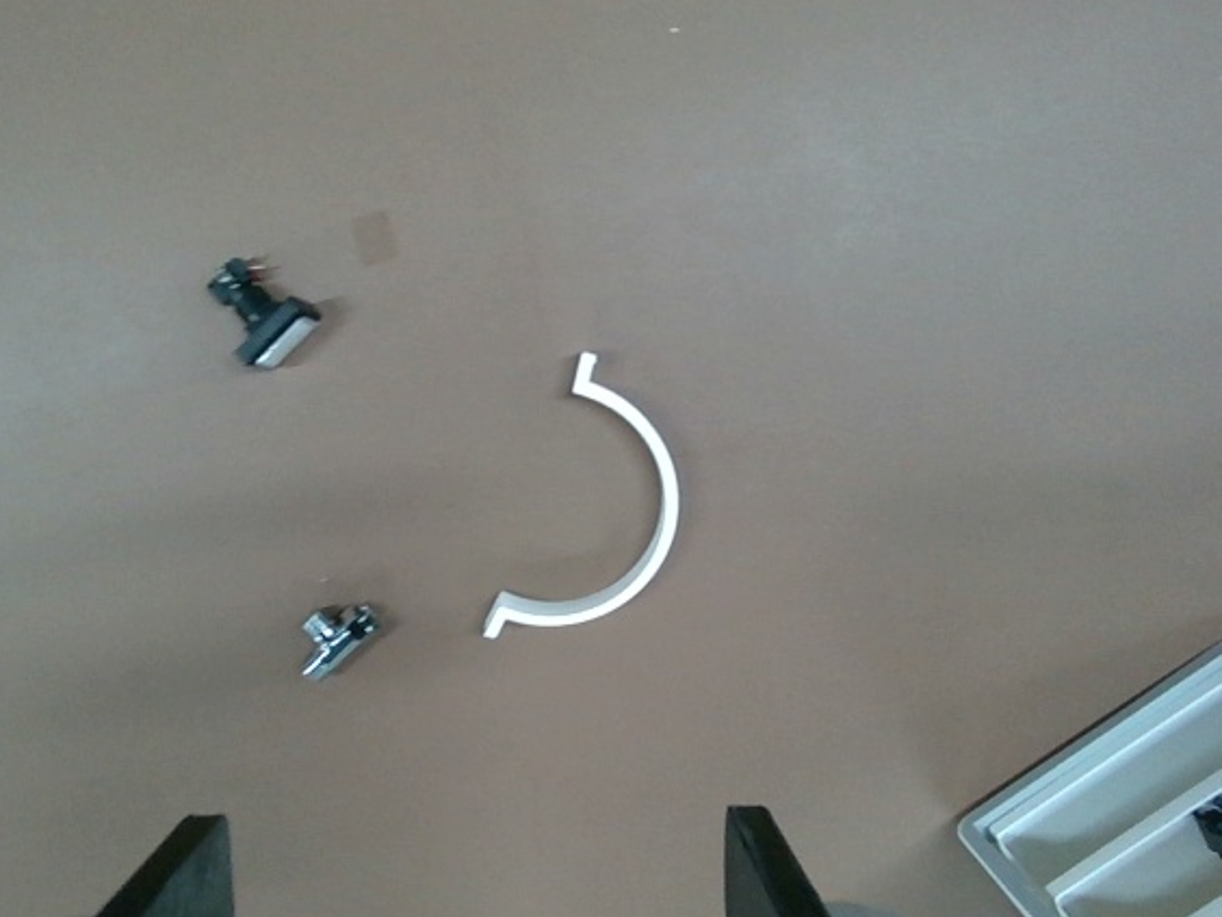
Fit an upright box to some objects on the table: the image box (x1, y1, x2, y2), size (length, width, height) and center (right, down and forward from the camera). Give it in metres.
1. black plastic connector: [208, 258, 323, 369]; [0.064, 0.052, 0.026]; [-0.215, -0.092, 0.503] m

